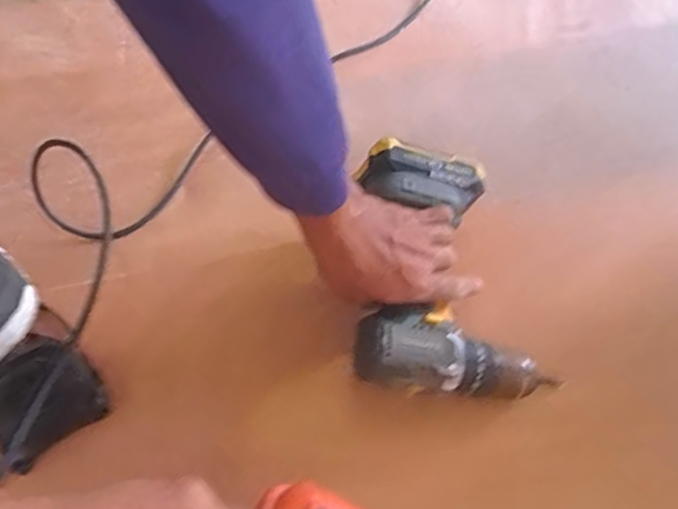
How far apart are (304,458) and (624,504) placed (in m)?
0.272

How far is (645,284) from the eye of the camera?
616 millimetres

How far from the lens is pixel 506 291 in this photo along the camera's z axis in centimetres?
59.4

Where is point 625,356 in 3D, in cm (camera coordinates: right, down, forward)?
(26.2, 9.3, 56.9)

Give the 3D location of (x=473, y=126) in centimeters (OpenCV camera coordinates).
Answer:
(15.8, -15.1, 73.1)

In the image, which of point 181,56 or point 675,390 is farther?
point 675,390

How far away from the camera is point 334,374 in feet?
1.801

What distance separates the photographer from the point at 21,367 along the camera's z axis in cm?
49.9

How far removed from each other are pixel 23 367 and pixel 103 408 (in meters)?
0.071

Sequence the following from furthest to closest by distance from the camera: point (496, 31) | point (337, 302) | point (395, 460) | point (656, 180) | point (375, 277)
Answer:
point (496, 31) → point (656, 180) → point (337, 302) → point (395, 460) → point (375, 277)

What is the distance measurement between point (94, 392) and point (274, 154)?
0.934 ft

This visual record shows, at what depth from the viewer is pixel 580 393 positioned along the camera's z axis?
549mm

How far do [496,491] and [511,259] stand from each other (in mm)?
223

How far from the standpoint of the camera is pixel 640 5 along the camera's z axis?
0.896m

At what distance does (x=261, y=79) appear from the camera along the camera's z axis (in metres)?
0.298

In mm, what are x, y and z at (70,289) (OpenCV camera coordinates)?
(-254, 33, 589)

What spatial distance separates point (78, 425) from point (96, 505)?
9.77 inches

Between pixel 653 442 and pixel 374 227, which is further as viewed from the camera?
pixel 653 442

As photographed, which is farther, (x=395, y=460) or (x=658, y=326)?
(x=658, y=326)

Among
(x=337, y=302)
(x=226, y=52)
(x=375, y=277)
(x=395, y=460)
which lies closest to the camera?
(x=226, y=52)

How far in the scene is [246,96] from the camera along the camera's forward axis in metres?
0.309

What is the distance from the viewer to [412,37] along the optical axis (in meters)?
0.827
